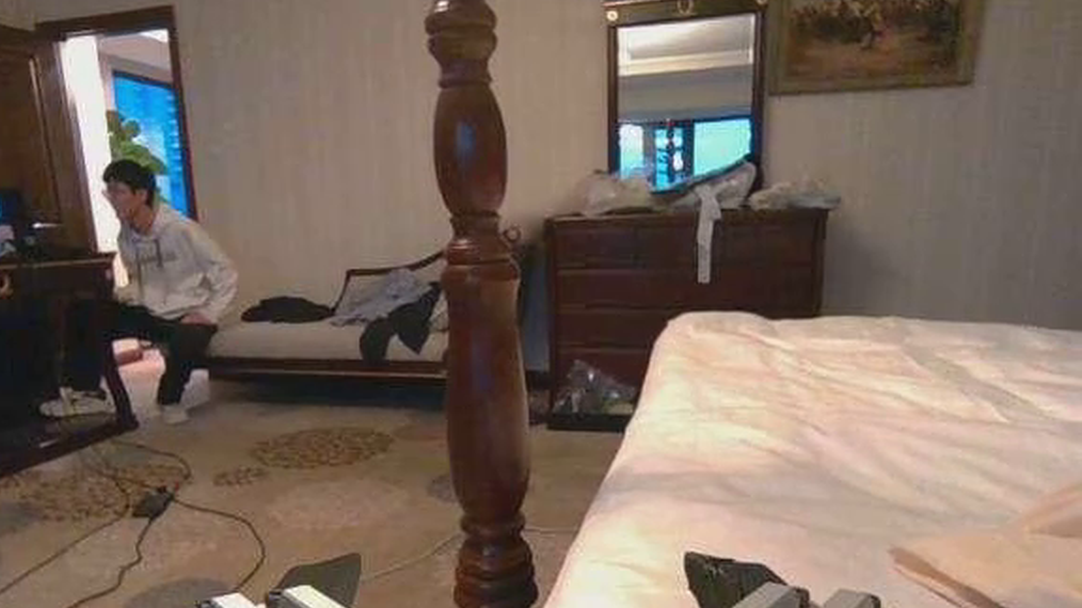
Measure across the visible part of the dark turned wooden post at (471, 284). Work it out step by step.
Real size: about 8.7 cm
Edges: (443, 286), (518, 281)
Size in pixels = sqrt((518 - 443)^2 + (286 - 281)^2) = 75 px
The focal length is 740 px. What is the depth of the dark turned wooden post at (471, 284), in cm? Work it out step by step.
Depth = focal length * real size / size in pixels = 740 * 8.7 / 75 = 85.8 cm
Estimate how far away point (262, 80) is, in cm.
404.7
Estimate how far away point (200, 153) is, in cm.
424.9
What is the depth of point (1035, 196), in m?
3.22
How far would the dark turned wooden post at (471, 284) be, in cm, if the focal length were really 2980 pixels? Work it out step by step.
Depth = focal length * real size / size in pixels = 2980 * 8.7 / 75 = 345.7 cm
